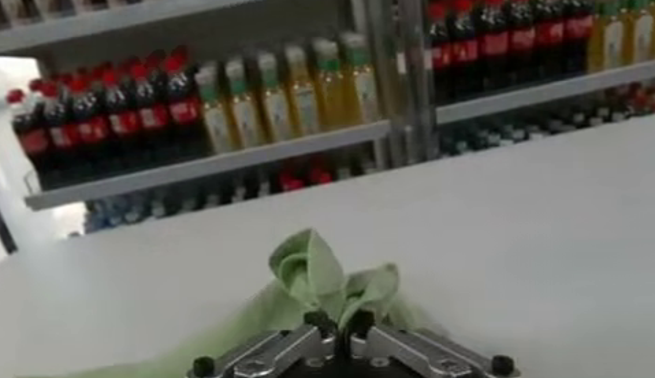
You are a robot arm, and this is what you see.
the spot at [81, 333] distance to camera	36 cm
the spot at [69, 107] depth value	101 cm
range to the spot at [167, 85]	103 cm
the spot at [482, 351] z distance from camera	28 cm
